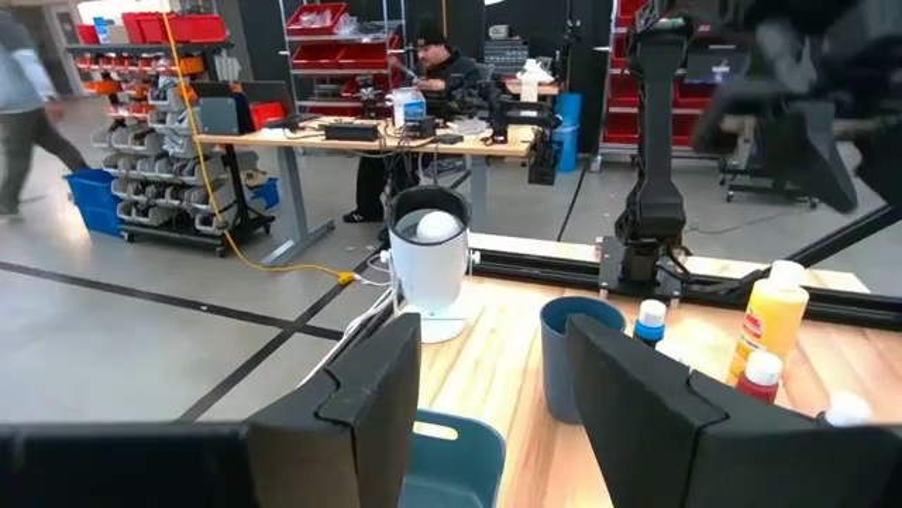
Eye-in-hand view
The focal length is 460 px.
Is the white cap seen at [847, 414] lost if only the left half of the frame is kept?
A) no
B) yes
B) yes
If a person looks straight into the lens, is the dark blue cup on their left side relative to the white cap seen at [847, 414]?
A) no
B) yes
A) no
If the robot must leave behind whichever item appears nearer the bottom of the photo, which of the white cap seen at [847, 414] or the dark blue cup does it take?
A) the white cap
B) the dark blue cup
B) the dark blue cup
